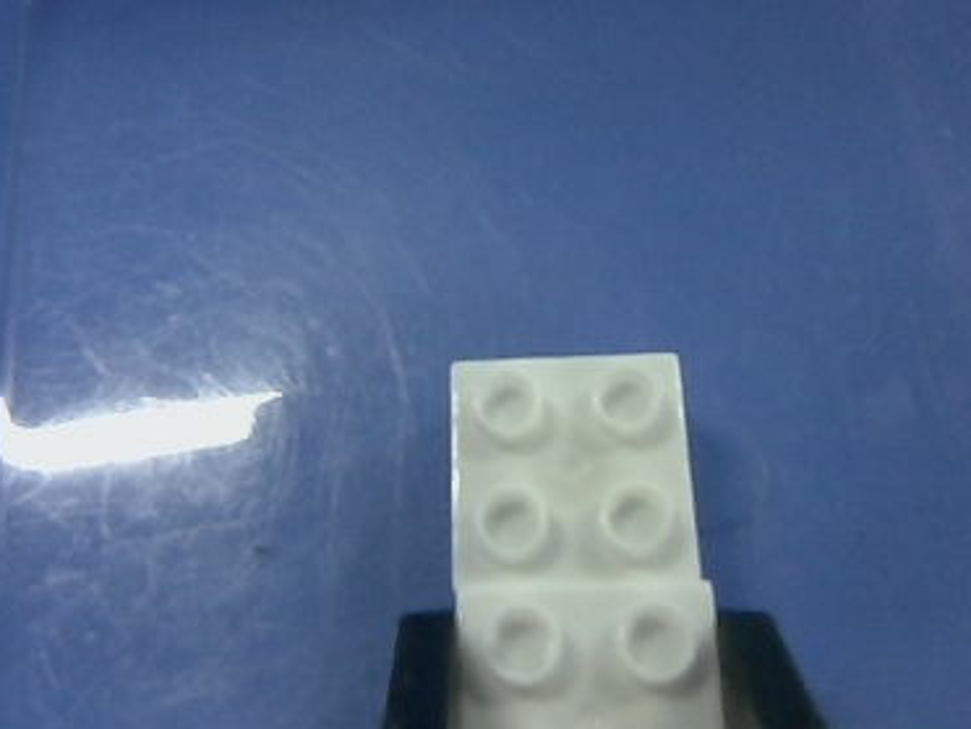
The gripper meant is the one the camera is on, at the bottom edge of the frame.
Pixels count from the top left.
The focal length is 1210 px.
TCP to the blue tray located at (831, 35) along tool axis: 6.4 centimeters.
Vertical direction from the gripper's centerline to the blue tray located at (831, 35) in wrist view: Up.
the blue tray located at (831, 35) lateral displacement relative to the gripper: Right by 4.7 centimeters.
